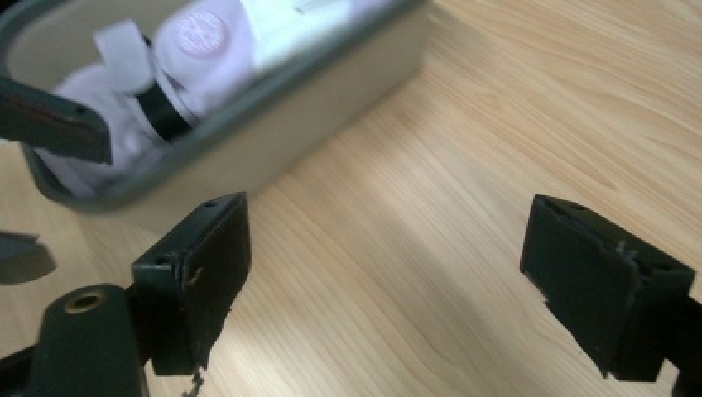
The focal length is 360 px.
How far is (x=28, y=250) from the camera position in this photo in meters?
0.100

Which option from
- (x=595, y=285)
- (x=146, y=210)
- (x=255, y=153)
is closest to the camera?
(x=595, y=285)

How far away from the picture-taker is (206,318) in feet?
0.236

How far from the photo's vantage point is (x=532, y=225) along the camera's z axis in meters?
0.092

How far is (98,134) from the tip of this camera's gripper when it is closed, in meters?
0.101

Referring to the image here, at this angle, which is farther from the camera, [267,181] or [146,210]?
[267,181]

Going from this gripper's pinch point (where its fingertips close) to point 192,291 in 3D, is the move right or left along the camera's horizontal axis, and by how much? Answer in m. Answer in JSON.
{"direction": "left", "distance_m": 0.038}

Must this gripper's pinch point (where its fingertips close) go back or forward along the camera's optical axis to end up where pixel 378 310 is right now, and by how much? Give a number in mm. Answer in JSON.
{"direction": "forward", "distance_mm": 108}

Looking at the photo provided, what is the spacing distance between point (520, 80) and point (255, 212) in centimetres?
22.3

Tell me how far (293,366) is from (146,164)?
14.2 cm

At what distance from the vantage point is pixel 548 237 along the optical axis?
0.085 m

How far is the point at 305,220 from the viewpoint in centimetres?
25.1

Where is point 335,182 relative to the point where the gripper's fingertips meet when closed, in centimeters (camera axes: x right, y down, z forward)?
(-2.0, -1.8, 14.7)

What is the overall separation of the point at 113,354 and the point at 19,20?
1.041 ft

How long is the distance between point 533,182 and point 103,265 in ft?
1.004

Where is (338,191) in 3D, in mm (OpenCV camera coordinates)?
(-8, -5, 257)

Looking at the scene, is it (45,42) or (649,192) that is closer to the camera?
(649,192)

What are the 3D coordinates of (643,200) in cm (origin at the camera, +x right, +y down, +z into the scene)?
(18.5, 0.2, 22.6)

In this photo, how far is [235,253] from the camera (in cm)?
8.8

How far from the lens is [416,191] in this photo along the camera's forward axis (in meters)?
0.249

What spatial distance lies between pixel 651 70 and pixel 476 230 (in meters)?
0.184

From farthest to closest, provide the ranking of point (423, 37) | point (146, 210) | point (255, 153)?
point (423, 37)
point (255, 153)
point (146, 210)

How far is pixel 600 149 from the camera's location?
24.3 centimetres

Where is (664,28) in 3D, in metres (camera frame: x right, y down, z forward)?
(0.242, -0.131, 0.276)

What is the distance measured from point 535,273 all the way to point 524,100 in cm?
21.6

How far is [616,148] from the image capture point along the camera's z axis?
0.243 m
